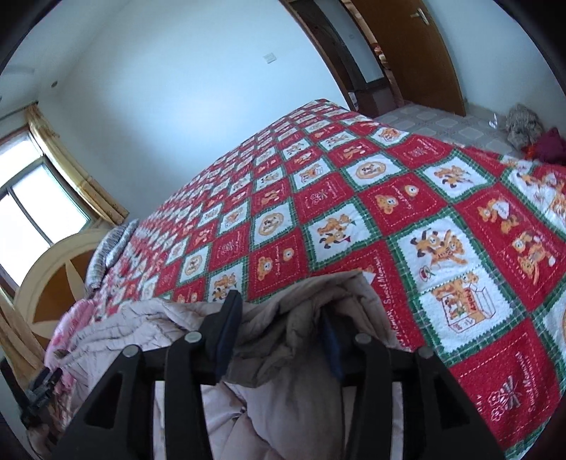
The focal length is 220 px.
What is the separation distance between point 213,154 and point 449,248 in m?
2.15

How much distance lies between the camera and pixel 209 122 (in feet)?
5.79

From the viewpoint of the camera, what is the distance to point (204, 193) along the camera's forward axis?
0.78m

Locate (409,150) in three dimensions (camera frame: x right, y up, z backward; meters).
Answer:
(0.232, 0.160, -0.304)

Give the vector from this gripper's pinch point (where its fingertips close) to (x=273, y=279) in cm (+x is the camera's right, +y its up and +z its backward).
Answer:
(-0.5, -1.3, -15.6)

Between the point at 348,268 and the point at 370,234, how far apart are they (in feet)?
0.17

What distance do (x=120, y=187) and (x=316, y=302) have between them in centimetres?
270.6

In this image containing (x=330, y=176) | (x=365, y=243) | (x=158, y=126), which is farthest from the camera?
(x=158, y=126)

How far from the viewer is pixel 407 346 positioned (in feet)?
0.46

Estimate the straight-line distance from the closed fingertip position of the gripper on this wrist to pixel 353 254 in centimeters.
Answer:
14.0

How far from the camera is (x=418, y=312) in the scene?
15.3 centimetres

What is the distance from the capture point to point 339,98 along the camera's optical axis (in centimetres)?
170.6

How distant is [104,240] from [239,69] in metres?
1.82

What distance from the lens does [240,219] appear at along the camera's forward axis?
0.46 metres

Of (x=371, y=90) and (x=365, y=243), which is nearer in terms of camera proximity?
(x=365, y=243)

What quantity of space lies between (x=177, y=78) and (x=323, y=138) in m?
1.86

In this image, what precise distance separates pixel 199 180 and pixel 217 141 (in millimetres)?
1021

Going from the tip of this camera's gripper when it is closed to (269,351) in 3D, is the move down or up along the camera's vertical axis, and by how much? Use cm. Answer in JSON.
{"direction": "down", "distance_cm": 2.2}

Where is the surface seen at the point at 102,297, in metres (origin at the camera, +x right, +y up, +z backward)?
(-0.918, -0.292, -0.838)

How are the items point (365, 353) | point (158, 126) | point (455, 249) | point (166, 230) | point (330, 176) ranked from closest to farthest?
point (365, 353) → point (455, 249) → point (330, 176) → point (166, 230) → point (158, 126)

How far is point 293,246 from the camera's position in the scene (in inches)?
12.16

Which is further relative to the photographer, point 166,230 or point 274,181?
point 166,230

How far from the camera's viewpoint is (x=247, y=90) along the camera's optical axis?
161.8 cm

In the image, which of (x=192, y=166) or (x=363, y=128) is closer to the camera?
(x=363, y=128)

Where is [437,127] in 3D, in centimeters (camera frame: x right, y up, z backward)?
(131.2, 93.1, -121.7)

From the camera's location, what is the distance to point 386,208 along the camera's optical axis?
0.825ft

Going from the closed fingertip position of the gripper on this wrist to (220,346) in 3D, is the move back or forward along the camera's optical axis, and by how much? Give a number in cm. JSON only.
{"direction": "back", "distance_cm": 5.7}
